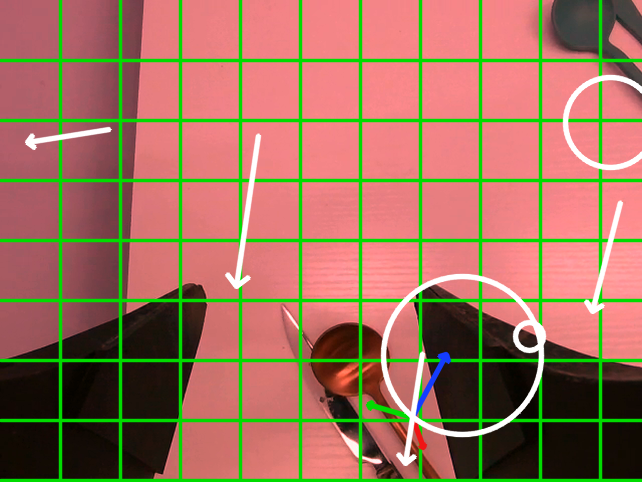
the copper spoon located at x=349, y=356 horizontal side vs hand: right
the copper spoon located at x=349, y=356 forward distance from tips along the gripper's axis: 16mm
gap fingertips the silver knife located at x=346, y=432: 145mm
